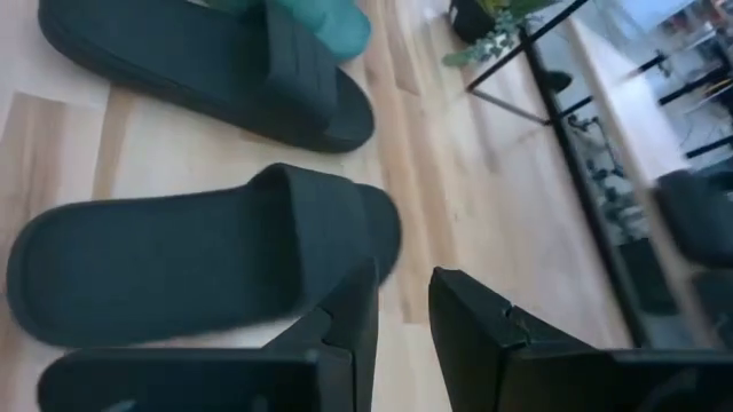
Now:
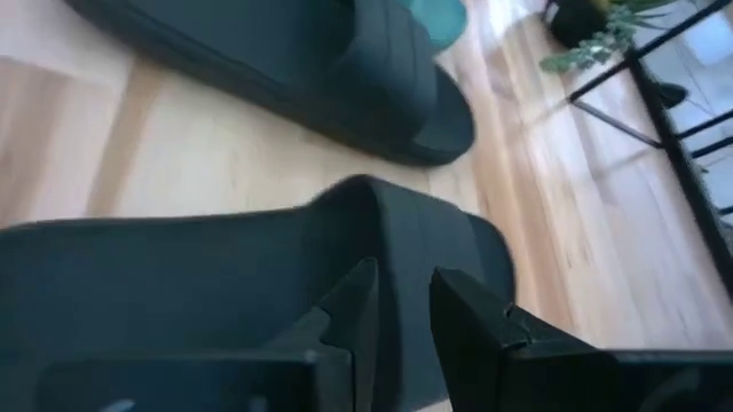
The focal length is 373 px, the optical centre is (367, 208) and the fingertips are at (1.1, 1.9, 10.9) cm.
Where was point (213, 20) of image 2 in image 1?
[166, 54]
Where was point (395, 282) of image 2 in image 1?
[300, 242]
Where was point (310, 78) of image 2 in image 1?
[243, 93]
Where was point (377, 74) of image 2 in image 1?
[289, 91]
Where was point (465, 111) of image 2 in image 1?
[366, 108]
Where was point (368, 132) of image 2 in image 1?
[288, 129]
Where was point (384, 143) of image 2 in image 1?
[301, 137]
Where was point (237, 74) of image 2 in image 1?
[188, 94]
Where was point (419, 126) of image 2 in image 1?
[327, 123]
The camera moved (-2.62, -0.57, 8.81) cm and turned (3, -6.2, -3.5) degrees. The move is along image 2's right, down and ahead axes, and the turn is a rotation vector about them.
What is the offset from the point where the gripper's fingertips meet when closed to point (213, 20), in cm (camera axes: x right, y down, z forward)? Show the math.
In image 1: (166, 54)
Lens distortion: small
Without the rotation = (166, 54) rotated by (-3, 6.2, 3.5) degrees = (227, 73)
Disparity in y = 73 - 20 = 53 px
Pixels from centre = 73 - 208 = -135 px
Depth = (focal length * move down - pixels from centre * move ahead) / disparity = (373 * (-0.57) - (-135) * 8.81) / 53 = (-212.61 - (-1189.35)) / 53 = 976.74 / 53 = 18.4 cm
Right of the camera: about -7.7 cm
Down from the camera: about -9.4 cm
From the fingertips = (right, down, depth) - fingertips = (-7.7, -9.4, 18.4) - (1.1, 1.9, 10.9) = (-8.8, -11.3, 7.5) cm
Would the fingertips close on that exact spot? no
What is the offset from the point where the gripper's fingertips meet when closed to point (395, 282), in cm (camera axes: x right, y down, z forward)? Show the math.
In image 1: (300, 242)
Lens distortion: small
Without the rotation = (300, 242) rotated by (-3, 6.2, 3.5) degrees = (338, 258)
Disparity in x = 338 - 395 = -57 px
Pixels from centre = 338 - 367 = -29 px
Depth = (focal length * move right - pixels from centre * move ahead) / disparity = (373 * (-2.62) - (-29) * 8.81) / (-57) = (-977.26 - (-255.49)) / (-57) = -721.77 / (-57) = 12.7 cm
Right of the camera = (x - centre x) * depth / focal length = (395 - 367) * 12.7 / 373 = 1.0 cm
Down from the camera = (y - centre y) * depth / focal length = (282 - 208) * 12.7 / 373 = 2.5 cm
From the fingertips = (right, down, depth) - fingertips = (1.0, 2.5, 12.7) - (1.1, 1.9, 10.9) = (-0.1, 0.6, 1.8) cm
Would the fingertips close on that exact spot? maybe
